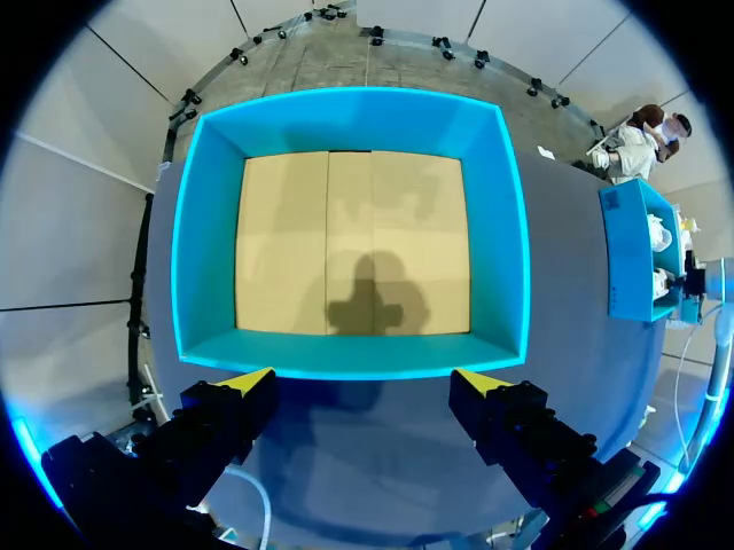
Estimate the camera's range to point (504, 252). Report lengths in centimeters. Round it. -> around 25 centimeters
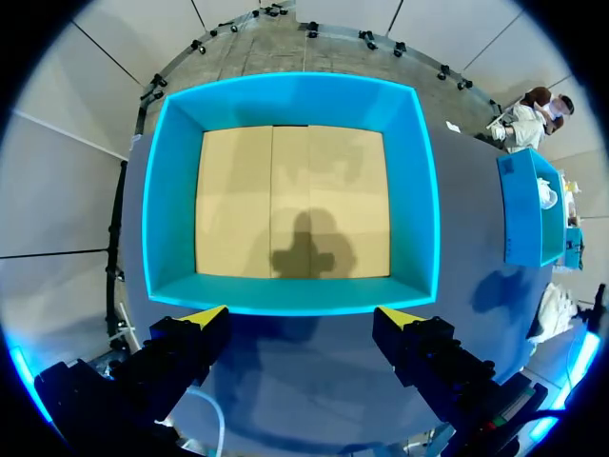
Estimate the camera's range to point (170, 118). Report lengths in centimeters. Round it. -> around 22 centimeters
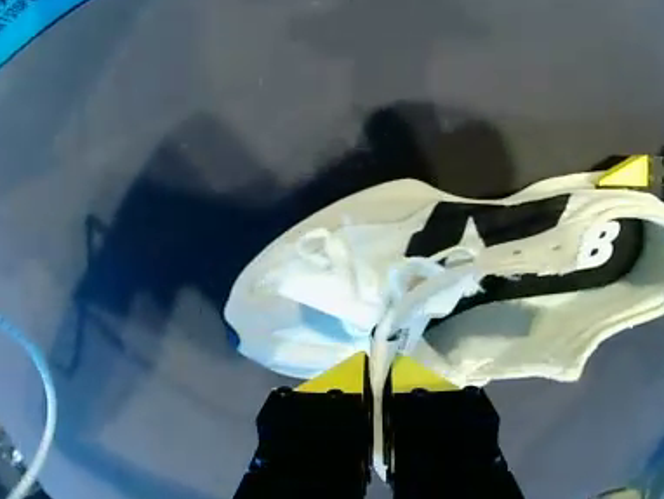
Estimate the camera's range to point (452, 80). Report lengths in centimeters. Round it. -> around 21 centimeters
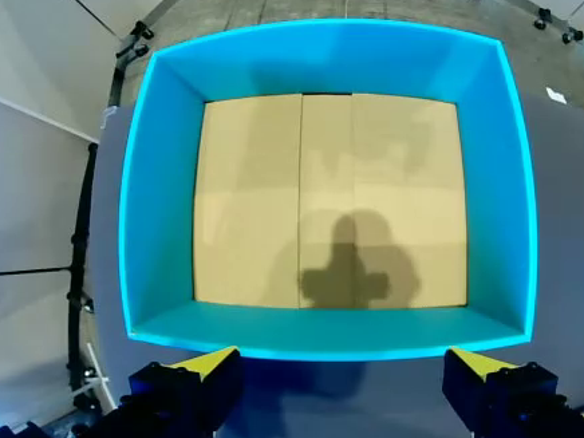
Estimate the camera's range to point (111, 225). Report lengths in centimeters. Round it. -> around 40 centimeters
